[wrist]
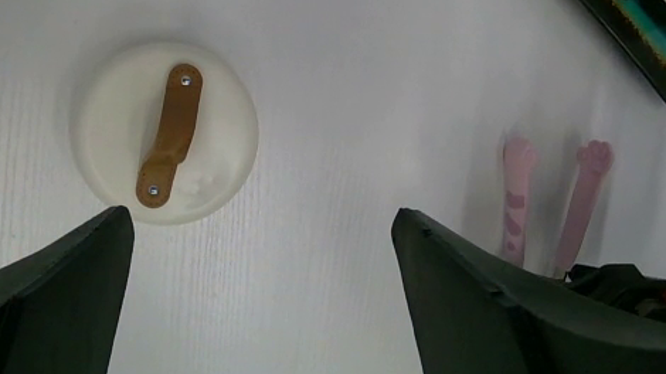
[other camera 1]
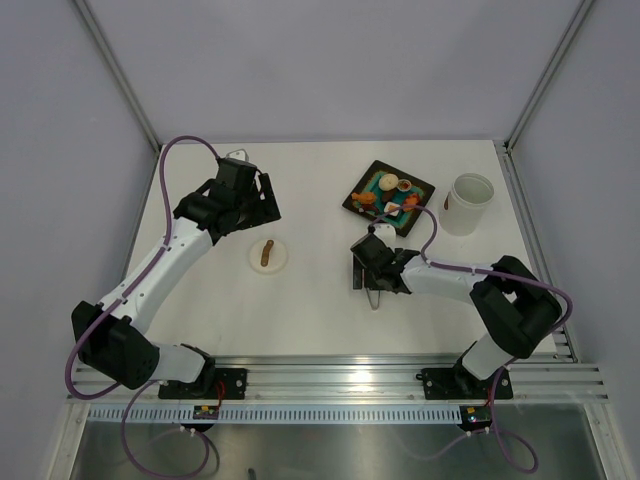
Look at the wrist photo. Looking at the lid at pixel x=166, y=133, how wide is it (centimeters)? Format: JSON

{"estimate_cm": 10.3}

